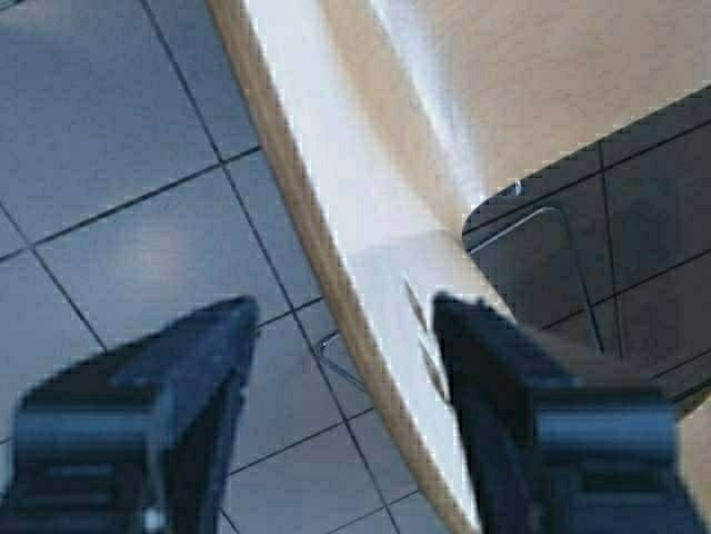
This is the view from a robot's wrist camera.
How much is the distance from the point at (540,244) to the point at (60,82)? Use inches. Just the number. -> 31.9
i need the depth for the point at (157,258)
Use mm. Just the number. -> 1123
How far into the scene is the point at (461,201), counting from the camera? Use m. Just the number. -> 0.702
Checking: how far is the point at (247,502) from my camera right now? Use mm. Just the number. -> 1450
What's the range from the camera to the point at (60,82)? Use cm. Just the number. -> 95.2
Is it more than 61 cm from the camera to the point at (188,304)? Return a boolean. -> true
